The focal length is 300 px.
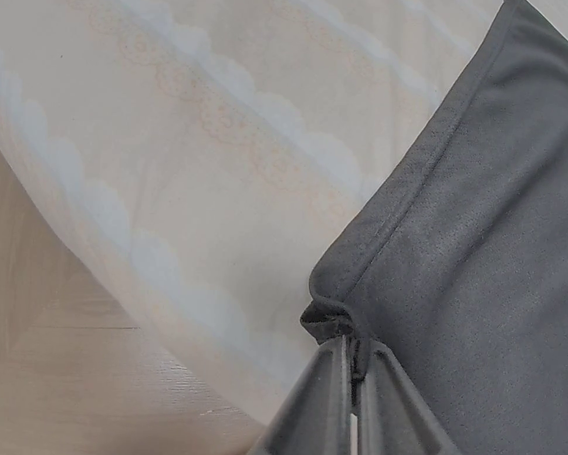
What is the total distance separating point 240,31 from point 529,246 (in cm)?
18.6

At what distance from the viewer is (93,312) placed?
1.542 feet

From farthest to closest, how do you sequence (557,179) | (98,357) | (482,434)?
(98,357) > (557,179) > (482,434)

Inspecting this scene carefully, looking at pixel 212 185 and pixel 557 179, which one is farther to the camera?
pixel 557 179

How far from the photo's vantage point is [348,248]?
116mm

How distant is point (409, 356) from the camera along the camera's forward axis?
0.108 metres

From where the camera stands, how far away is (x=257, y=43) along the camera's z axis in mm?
134

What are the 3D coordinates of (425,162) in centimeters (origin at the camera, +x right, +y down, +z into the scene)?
(6.6, -3.0, 13.0)

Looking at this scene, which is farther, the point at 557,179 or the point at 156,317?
the point at 557,179

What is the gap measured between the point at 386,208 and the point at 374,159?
24 millimetres

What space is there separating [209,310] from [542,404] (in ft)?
0.533

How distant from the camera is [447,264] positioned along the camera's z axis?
11.6 cm

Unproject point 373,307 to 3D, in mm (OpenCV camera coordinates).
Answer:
(32, 30, 109)

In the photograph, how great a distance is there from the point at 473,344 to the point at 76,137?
186 millimetres

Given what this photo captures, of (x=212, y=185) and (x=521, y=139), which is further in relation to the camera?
(x=521, y=139)

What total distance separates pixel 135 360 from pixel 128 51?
47.6cm

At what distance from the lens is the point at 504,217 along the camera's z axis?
12.8cm

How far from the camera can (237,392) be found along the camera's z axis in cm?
11.2

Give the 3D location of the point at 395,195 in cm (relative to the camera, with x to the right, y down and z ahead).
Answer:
(4.7, -1.3, 12.3)

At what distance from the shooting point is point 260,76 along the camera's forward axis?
0.425 ft

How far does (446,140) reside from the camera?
0.136m

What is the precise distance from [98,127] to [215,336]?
0.304ft

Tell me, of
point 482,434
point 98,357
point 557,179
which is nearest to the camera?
point 482,434
